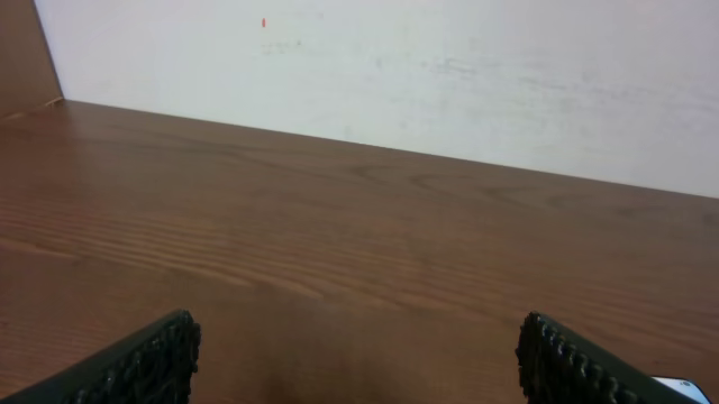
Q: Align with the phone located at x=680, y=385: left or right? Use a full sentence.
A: To reach the phone located at x=680, y=385, the hand has to go right.
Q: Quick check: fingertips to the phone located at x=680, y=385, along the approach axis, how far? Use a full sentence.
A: Along the tool axis, the phone located at x=680, y=385 sits beyond the tool tip by 12.1 cm.
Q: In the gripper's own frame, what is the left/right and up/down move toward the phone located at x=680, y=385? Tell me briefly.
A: You'd move 24.9 cm right and 18.1 cm down.
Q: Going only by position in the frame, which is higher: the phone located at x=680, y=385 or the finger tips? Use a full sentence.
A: In the frame, the finger tips appear higher than the phone located at x=680, y=385.
